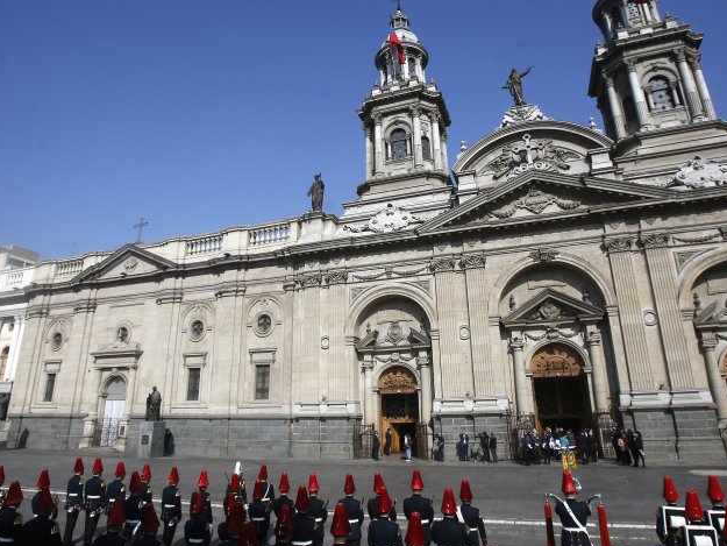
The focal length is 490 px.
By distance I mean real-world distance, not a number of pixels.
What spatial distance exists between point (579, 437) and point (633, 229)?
9.92 metres

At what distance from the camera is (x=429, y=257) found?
85.2ft

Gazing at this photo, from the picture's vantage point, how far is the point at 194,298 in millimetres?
30408

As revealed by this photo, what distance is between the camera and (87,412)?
100.0ft

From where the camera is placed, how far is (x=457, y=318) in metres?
24.4

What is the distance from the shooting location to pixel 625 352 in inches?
851

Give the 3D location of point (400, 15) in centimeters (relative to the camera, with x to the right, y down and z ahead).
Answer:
(285, -1955, 3709)

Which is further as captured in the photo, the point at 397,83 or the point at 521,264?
the point at 397,83

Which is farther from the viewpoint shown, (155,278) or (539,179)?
(155,278)

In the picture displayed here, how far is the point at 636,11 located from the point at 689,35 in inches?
164

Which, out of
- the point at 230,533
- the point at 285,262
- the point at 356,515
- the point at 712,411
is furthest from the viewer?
the point at 285,262

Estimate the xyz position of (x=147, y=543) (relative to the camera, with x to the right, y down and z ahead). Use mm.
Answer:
(-2776, 3467, 6364)

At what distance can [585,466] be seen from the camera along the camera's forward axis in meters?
19.2

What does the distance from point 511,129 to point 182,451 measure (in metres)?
26.5

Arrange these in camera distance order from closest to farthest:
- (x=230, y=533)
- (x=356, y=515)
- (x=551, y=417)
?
(x=230, y=533) → (x=356, y=515) → (x=551, y=417)

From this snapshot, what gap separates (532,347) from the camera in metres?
23.7

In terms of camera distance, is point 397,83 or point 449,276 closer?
point 449,276

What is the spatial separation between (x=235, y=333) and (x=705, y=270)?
24076 mm

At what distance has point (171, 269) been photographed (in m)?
30.8

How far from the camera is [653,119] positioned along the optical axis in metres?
27.6

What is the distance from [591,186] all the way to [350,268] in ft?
42.4

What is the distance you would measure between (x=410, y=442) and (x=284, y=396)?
7295 millimetres

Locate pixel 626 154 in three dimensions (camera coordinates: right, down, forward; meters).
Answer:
(14.34, -6.47, 26.47)
